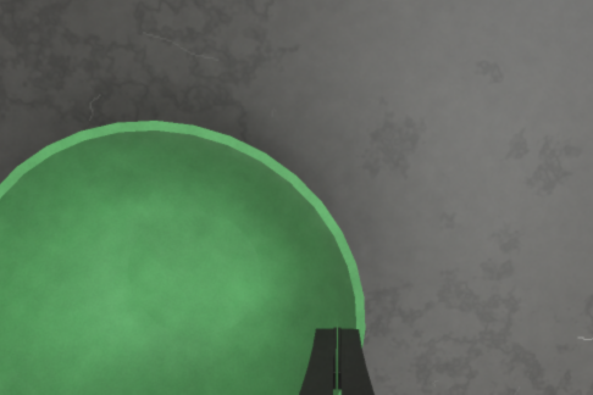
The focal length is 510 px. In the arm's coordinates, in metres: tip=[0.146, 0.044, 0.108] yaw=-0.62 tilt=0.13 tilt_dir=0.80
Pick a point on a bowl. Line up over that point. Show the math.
Bowl: at (153, 270)
Where the gripper would land: (336, 304)
Offset right in the picture ~ -0.076 m
Offset up in the picture ~ 0.003 m
Picture right, in the arm's axes = (cos(yaw), sin(yaw)) = (cos(-0.62), sin(-0.62)) = (0.814, -0.581)
Picture up, in the arm's axes = (-sin(yaw), cos(yaw)) = (0.581, 0.814)
Move = offset right * picture right + offset up * picture up = -0.076 * (0.814, -0.581) + 0.003 * (0.581, 0.814) = (-0.060, 0.047) m
Target = tip + move = (0.146, 0.044) + (-0.060, 0.047) = (0.086, 0.091) m
Length of the move = sqrt((-0.060)**2 + 0.047**2) = 0.076 m
Lined up before the move (within 0.02 m)? 0.076 >= 0.02, so no
